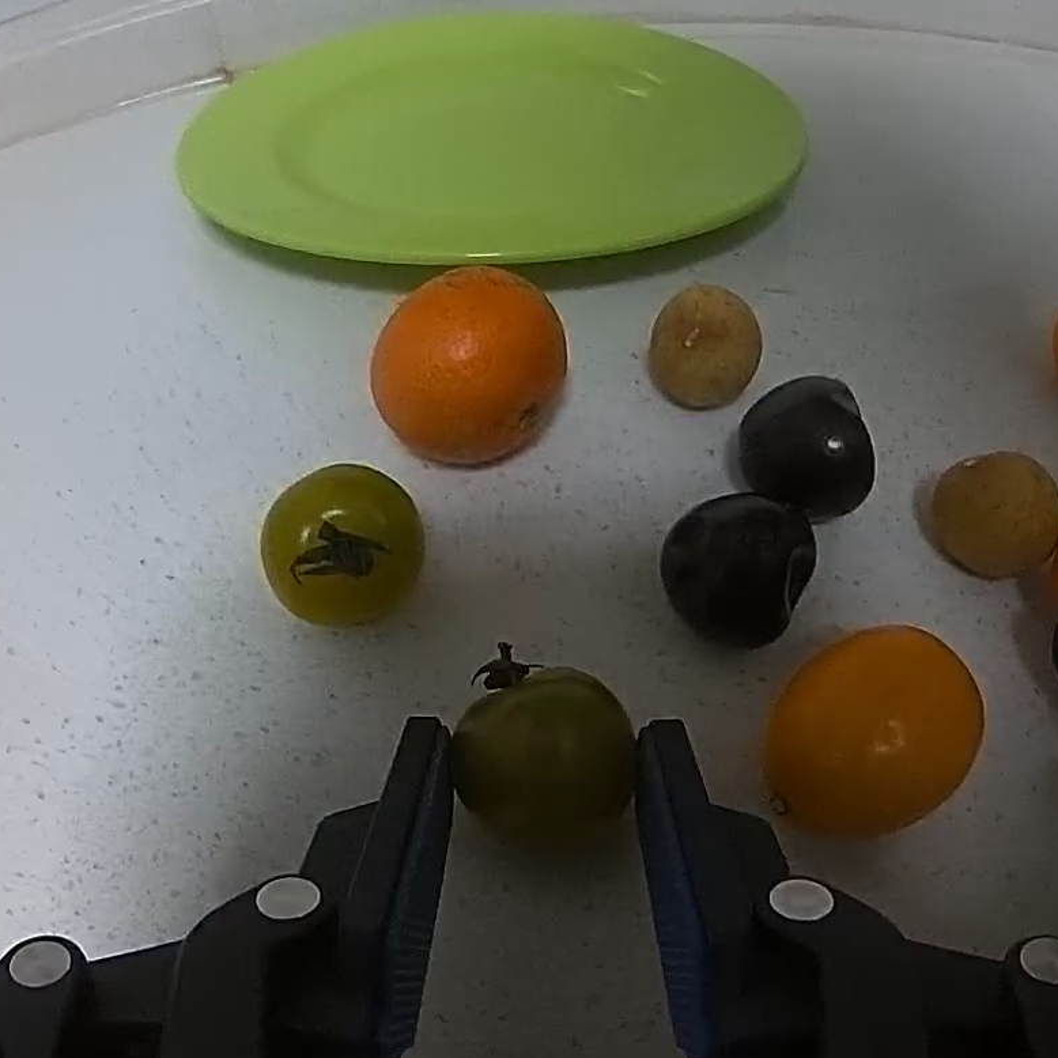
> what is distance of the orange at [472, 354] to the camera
15.2 cm
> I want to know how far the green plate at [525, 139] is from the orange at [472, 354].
16.1 cm
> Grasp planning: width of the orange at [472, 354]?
4.0 cm
